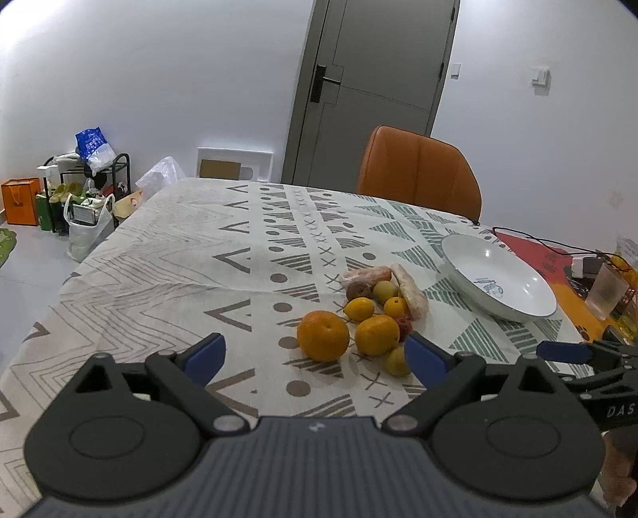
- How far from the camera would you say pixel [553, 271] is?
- 54.0 centimetres.
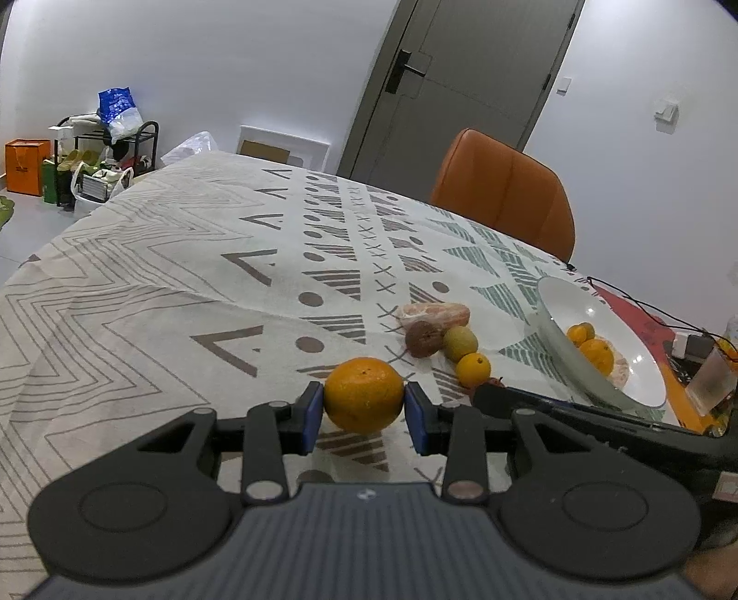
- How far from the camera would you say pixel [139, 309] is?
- 18.0 centimetres.
